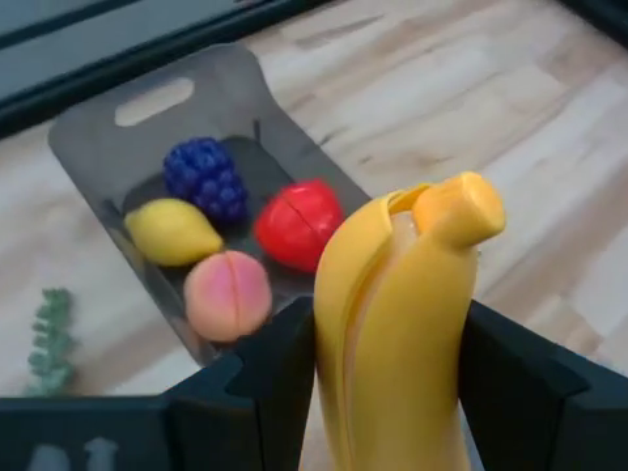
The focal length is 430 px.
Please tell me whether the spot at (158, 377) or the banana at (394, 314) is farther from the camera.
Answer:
the spot at (158, 377)
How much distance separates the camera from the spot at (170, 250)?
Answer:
270 millimetres
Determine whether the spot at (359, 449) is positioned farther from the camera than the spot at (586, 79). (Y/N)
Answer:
N
